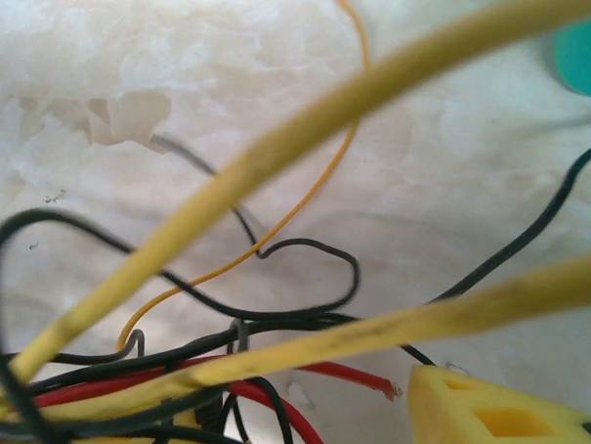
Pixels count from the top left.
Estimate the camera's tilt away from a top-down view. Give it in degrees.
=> 19 degrees
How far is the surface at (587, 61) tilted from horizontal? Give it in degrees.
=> 84 degrees
